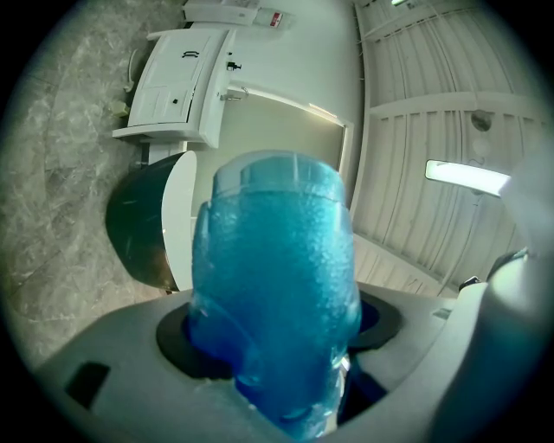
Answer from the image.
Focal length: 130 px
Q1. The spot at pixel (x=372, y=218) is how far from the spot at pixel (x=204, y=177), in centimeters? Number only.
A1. 221.6

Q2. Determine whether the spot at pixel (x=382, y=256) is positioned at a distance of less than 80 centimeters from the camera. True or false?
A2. False

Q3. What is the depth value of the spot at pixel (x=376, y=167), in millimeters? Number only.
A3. 1516

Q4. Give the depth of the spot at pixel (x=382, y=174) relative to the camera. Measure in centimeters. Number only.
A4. 146.9

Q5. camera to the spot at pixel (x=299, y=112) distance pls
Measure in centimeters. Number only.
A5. 130.6

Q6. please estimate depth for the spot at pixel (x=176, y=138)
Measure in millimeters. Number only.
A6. 785

